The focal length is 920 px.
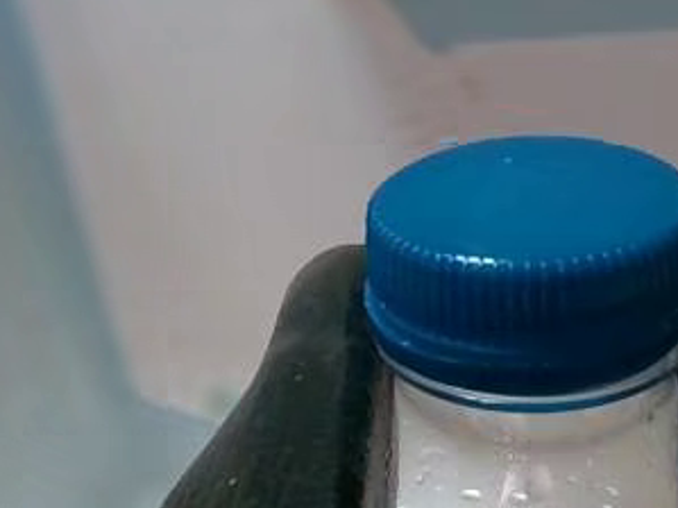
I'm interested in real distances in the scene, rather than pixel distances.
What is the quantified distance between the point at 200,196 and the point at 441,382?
21.9 cm

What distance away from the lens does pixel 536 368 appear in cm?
6.9

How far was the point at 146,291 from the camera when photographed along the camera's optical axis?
0.31m

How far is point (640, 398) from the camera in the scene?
0.07m

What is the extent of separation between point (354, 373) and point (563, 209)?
22 mm

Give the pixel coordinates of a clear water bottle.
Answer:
(538,502)

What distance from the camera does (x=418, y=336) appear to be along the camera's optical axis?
7.3 centimetres

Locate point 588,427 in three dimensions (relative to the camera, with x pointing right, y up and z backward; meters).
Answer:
(0.021, -0.014, -0.073)

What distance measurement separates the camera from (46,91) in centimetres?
28.7

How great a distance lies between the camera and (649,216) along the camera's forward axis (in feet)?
0.23

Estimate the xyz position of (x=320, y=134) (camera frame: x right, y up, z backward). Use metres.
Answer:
(-0.004, 0.033, -0.257)

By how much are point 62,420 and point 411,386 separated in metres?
0.26

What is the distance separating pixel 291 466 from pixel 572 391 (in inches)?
0.90

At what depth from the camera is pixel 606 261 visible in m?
0.07

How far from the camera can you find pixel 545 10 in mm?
212

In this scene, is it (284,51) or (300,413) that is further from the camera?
(284,51)
